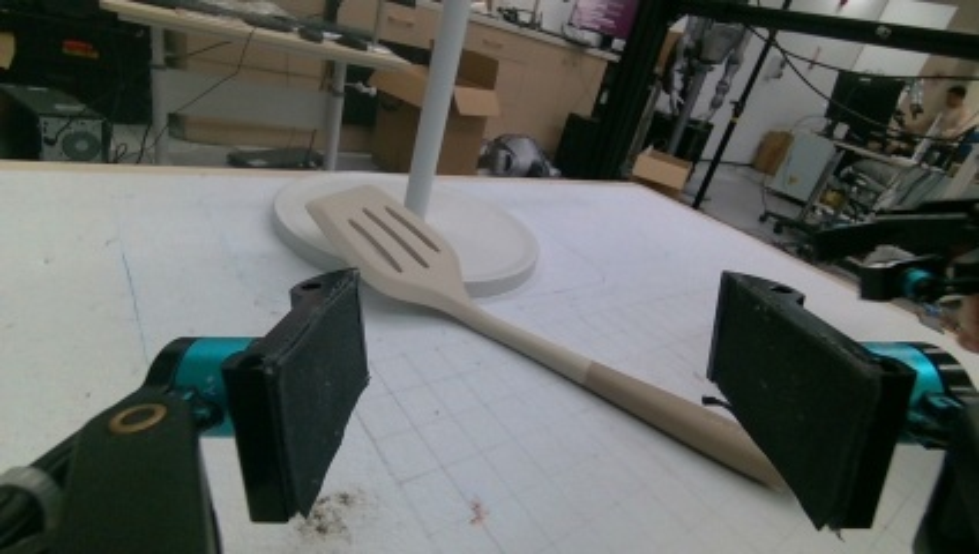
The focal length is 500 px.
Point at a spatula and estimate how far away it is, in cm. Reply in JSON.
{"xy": [405, 259], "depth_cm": 31.2}
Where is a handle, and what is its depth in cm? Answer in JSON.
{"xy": [684, 421], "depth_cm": 25.4}
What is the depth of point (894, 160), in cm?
327.3
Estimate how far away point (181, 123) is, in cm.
224.0
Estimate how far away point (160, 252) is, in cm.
29.3
